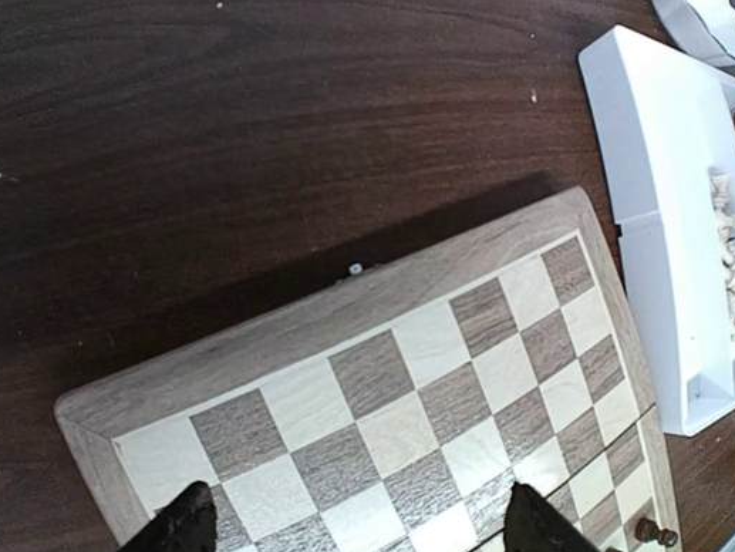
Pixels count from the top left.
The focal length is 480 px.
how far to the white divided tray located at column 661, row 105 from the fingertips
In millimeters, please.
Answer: Estimated at 375 mm.
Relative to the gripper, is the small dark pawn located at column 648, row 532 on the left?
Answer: No.
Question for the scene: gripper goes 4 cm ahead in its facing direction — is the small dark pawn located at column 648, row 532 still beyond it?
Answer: Yes.
